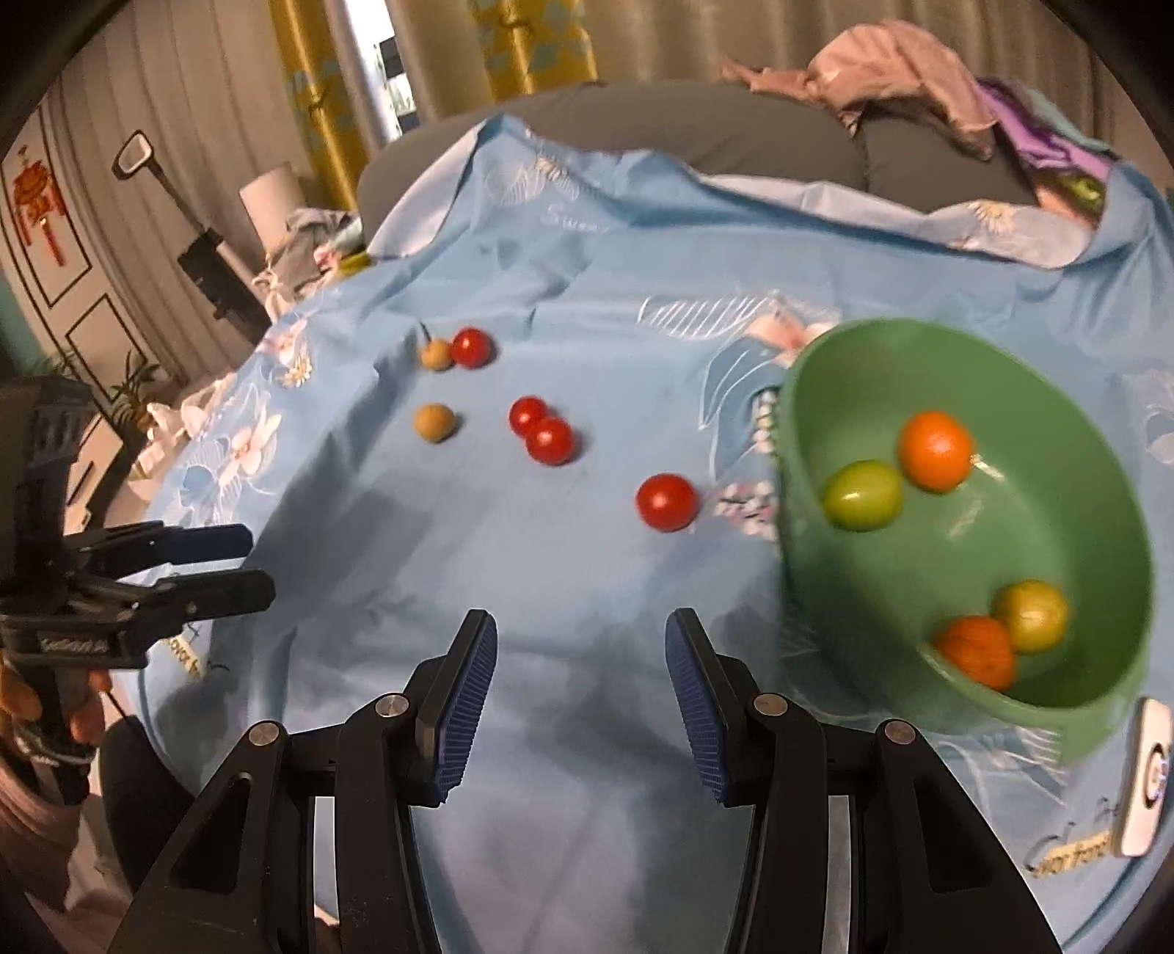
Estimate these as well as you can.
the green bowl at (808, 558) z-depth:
14.3 cm
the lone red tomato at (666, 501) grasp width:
3.0 cm
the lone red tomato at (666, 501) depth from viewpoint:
21.0 cm
